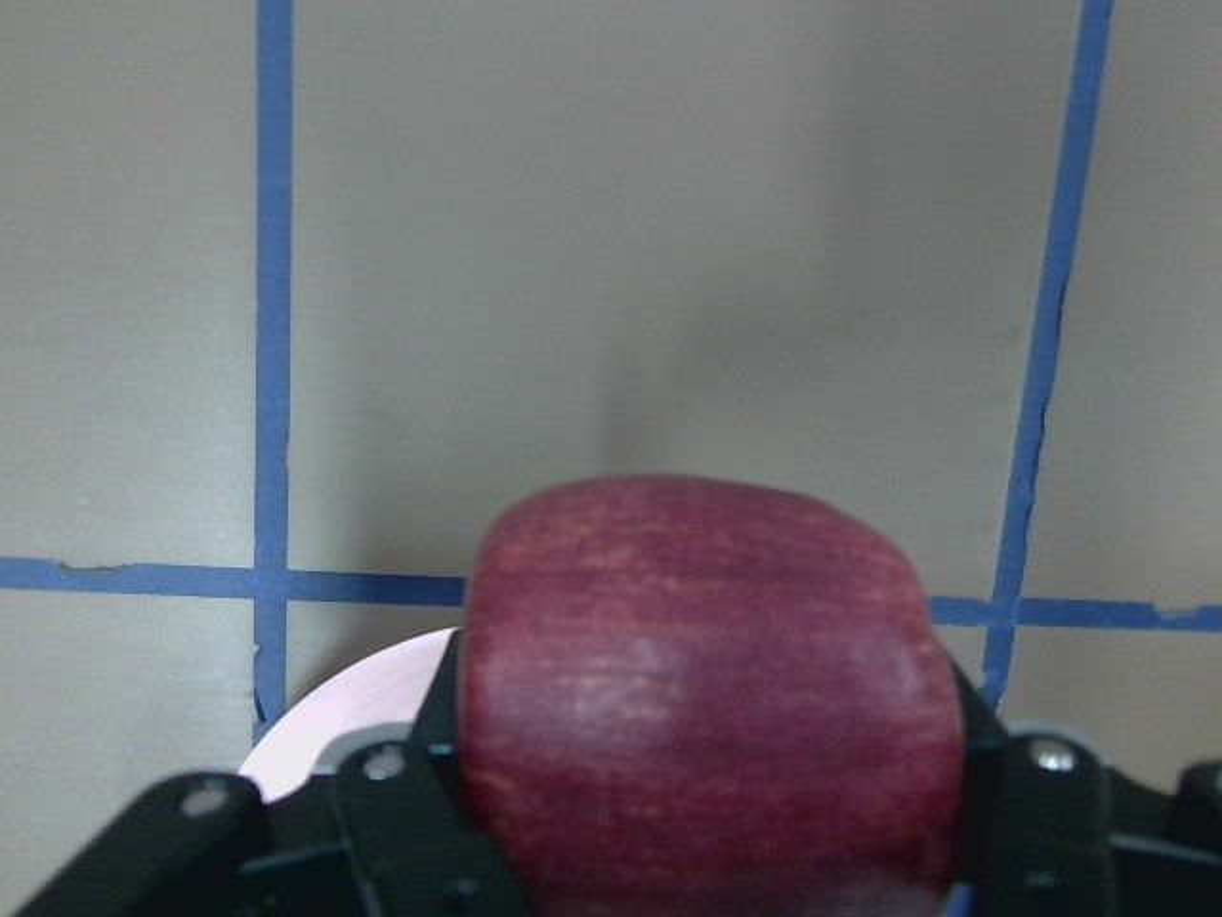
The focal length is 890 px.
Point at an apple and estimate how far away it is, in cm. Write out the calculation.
Pixel: (711, 721)
Edge pixels: (461, 696), (957, 696)
Size in the image = 957 - 461 = 496 px
True size ≈ 6.6 cm
Distance = focal length · true size / size in the image = 890 · 6.6 / 496 = 11.8 cm
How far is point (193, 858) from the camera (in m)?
0.093
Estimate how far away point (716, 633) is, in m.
0.119
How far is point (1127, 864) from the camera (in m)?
0.097
